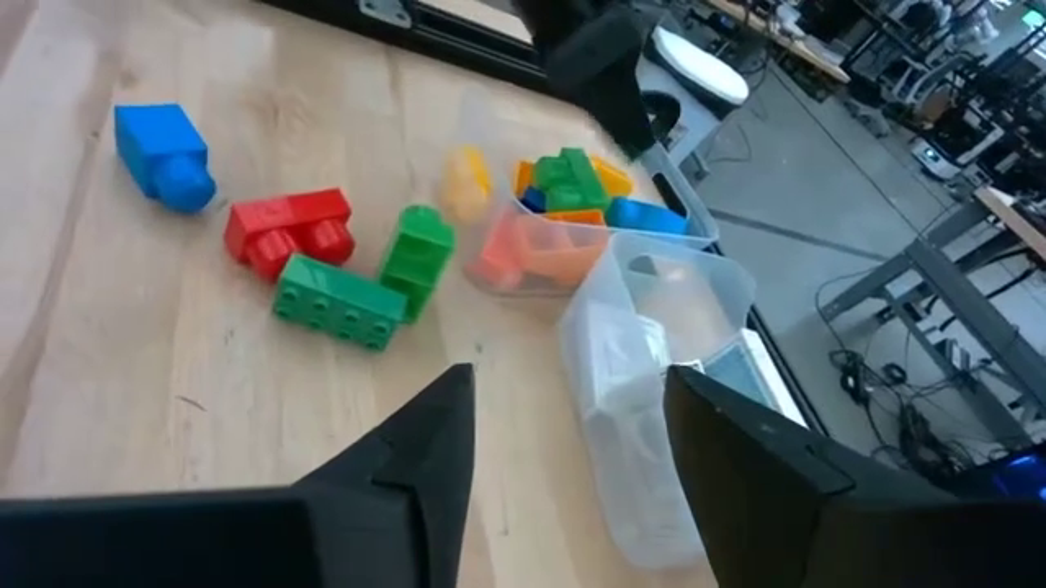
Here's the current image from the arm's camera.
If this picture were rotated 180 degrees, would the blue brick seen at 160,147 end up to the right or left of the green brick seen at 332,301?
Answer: right
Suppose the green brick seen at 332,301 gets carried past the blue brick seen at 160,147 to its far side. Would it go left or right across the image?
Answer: left
